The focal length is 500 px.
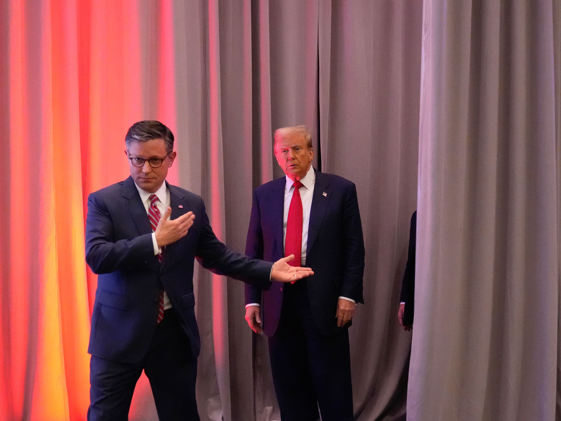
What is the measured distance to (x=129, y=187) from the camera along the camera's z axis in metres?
1.93

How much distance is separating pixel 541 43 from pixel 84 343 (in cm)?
271

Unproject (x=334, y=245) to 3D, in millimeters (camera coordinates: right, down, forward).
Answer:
(272, 177, 2500)

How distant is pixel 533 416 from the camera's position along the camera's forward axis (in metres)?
2.10

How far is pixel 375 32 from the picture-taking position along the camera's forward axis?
3397mm

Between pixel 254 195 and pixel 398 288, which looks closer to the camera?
pixel 254 195

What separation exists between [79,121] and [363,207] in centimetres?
185

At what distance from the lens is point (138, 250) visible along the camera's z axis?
5.71ft

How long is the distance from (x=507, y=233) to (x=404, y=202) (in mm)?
1259

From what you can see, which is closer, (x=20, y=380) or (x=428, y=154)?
(x=428, y=154)

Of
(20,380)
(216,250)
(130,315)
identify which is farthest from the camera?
(20,380)

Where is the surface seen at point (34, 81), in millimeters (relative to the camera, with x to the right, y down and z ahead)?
(-1291, -673, 2614)

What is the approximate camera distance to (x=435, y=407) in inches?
78.2

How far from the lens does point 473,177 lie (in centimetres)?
216

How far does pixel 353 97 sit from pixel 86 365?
234 centimetres

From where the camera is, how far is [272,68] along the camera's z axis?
11.1ft

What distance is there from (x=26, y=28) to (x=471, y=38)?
222 centimetres

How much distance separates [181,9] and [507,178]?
2.05 metres

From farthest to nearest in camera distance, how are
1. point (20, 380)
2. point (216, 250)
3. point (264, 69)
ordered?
1. point (264, 69)
2. point (20, 380)
3. point (216, 250)

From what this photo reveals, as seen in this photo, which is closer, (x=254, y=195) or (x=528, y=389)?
(x=528, y=389)

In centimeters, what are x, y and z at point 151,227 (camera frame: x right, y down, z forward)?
(-50, 7, 192)

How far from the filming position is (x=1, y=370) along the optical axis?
253 cm

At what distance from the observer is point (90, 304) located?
2861 mm
